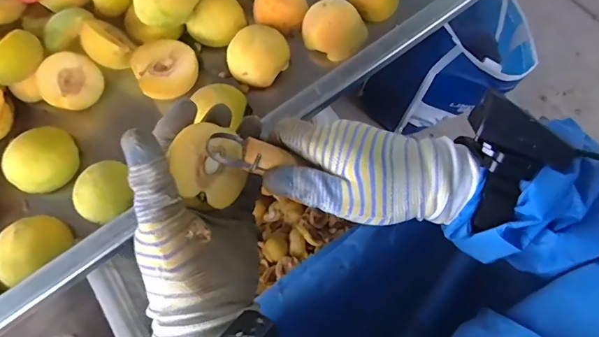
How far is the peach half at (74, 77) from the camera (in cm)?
44.2
